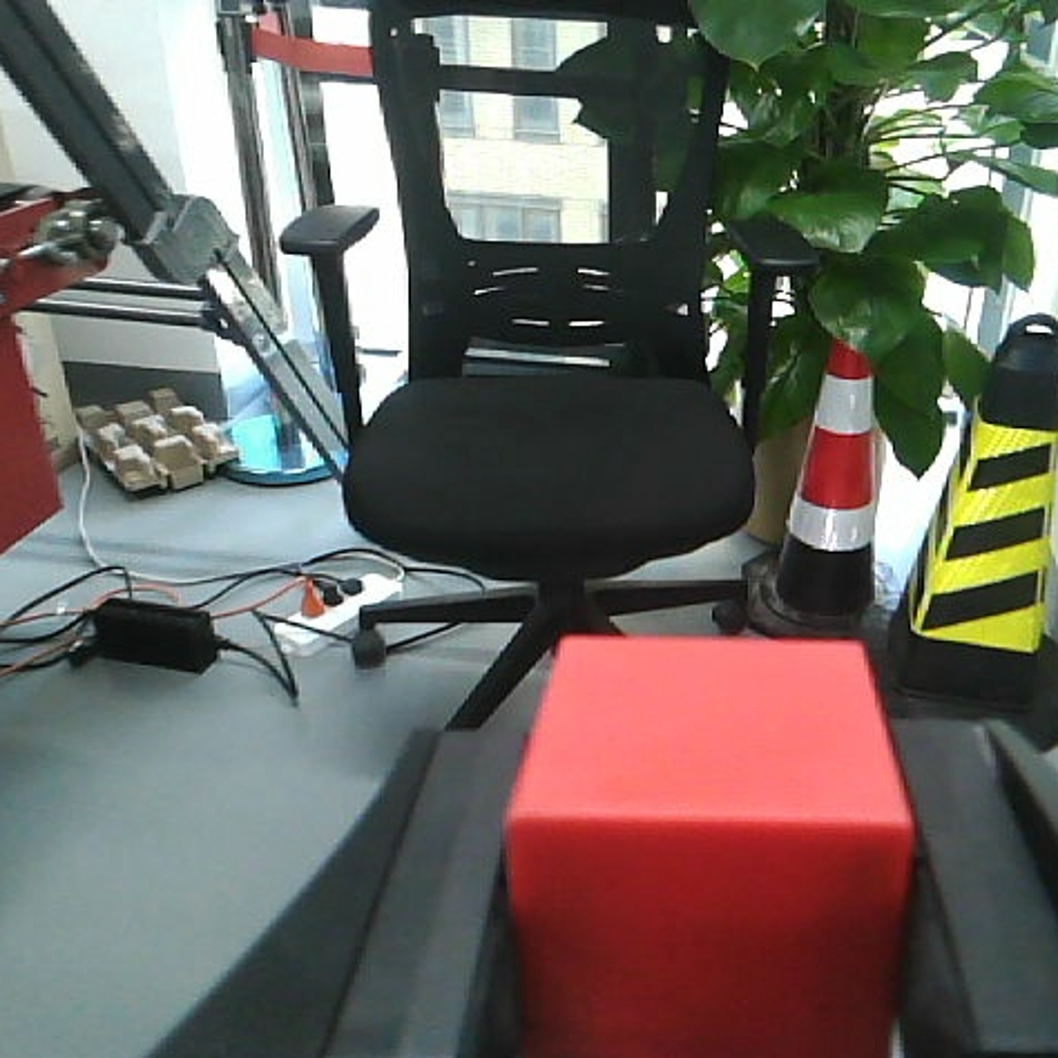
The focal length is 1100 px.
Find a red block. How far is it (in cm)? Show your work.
Pixel: (710, 820)
Opposite edges: (507, 854), (909, 854)
Span in the image = 909 - 507 = 402 px
Physical span ~ 3.0 cm
Distance from the camera = focal length * physical span / span in the image = 1100 * 3.0 / 402 = 8.2 cm
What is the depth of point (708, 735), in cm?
9.1
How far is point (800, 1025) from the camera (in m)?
0.090
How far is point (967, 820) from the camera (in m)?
0.086
